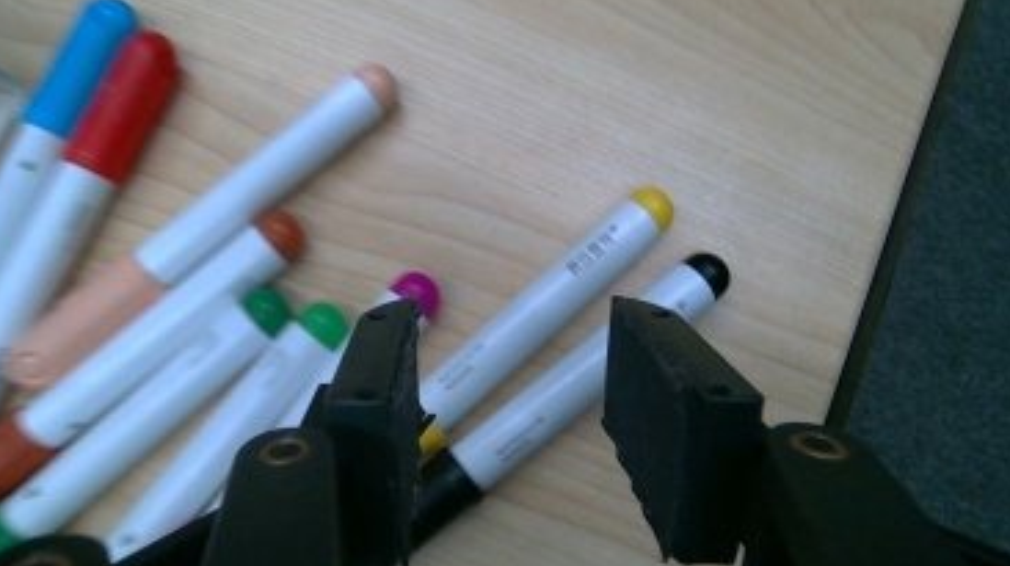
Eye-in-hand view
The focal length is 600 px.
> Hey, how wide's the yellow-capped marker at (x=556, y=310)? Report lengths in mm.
I'd say 14 mm.
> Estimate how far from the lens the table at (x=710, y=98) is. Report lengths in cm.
I'd estimate 18.4 cm.
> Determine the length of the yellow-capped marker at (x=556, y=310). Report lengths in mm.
I'd say 91 mm.
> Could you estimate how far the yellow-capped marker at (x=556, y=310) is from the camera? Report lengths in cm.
Maybe 16.7 cm.
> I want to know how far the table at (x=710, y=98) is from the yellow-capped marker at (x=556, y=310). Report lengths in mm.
Somewhere around 84 mm.
